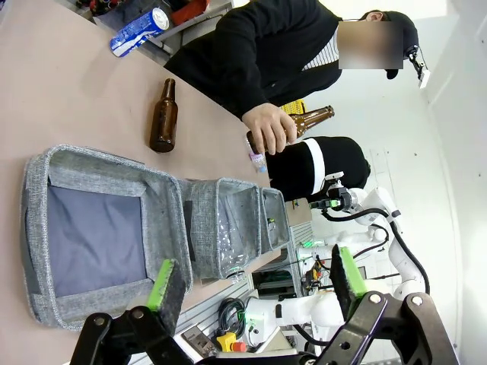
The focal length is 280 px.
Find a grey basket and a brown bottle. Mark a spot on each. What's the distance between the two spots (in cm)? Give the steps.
Grey basket: at (77, 170), depth ≈ 36.6 cm
Brown bottle: at (163, 133), depth ≈ 54.7 cm
Gap in the image plane ≈ 12.2 cm
Depth gap = 54.7 - 36.6 = 18.1 cm
Total distance = √(gap in the image plane² + depth gap²) = √(12.2² + 18.1²) = 21.8 cm
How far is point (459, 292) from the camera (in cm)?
266.6
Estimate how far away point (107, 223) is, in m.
0.41
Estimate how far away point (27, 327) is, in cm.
23.8
